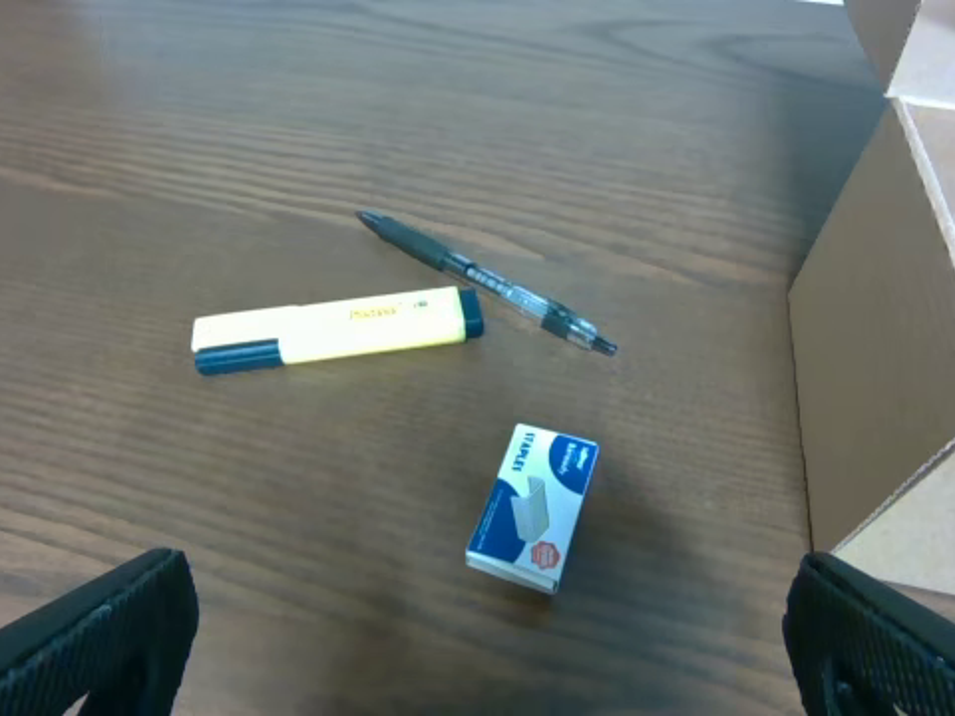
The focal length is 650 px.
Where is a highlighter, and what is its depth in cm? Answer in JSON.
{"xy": [416, 319], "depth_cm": 26.7}
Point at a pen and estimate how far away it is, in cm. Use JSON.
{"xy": [558, 319], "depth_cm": 27.9}
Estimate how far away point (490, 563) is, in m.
0.203
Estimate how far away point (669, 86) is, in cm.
41.6
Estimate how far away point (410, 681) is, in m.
0.194
